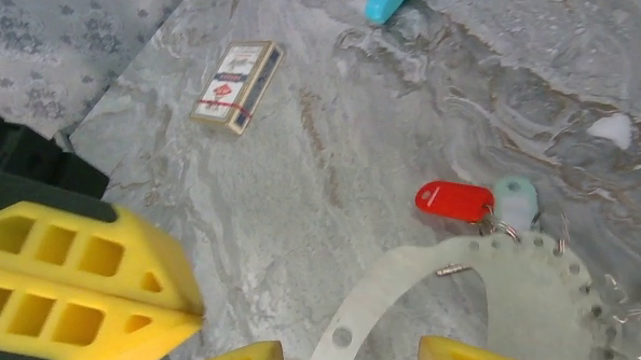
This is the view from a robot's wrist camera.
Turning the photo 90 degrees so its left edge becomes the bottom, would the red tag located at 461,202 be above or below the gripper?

above

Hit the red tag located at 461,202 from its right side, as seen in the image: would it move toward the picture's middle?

yes

